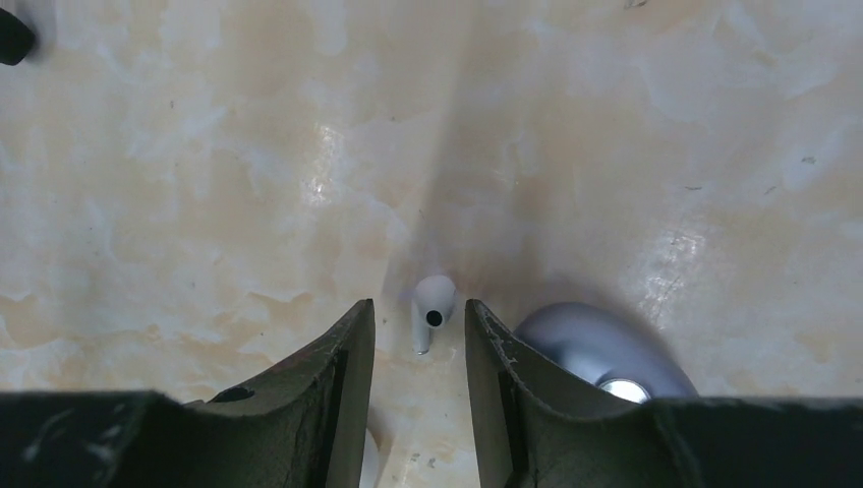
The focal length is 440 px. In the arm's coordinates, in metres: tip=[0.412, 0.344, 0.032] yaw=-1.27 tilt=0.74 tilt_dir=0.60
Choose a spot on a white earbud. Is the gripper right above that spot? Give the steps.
White earbud: pixel (432, 310)
Going straight down, the gripper lands at: (424, 303)
Error right in the image ≈ 0.004 m
Error up in the image ≈ -0.002 m
Image right, in the arm's axes = (cos(yaw), sin(yaw)) = (cos(-1.27), sin(-1.27)) = (0.296, -0.955)
Image up, in the arm's axes = (-sin(yaw), cos(yaw)) = (0.955, 0.296)
Move = error right × image right + error up × image up = 0.004 × (0.296, -0.955) + (-0.002) × (0.955, 0.296) = (-0.001, -0.004) m
Target = tip + move = (0.412, 0.344) + (-0.001, -0.004) = (0.411, 0.340) m
Distance to move = √((-0.001)² + (-0.004)²) = 0.004 m
Lined up (within 0.02 m)? 0.004 < 0.02, so yes
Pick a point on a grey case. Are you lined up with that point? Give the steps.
Grey case: pixel (595, 351)
Going straight down, the gripper lands at: (424, 303)
Error right in the image ≈ 0.056 m
Error up in the image ≈ -0.006 m
Image right, in the arm's axes = (cos(yaw), sin(yaw)) = (cos(-1.27), sin(-1.27)) = (0.296, -0.955)
Image up, in the arm's axes = (-sin(yaw), cos(yaw)) = (0.955, 0.296)
Move = error right × image right + error up × image up = 0.056 × (0.296, -0.955) + (-0.006) × (0.955, 0.296) = (0.011, -0.055) m
Target = tip + move = (0.412, 0.344) + (0.011, -0.055) = (0.423, 0.289) m
Distance to move = √(0.011² + (-0.055)²) = 0.056 m
Lined up (within 0.02 m)? 0.056 ≥ 0.02, so no
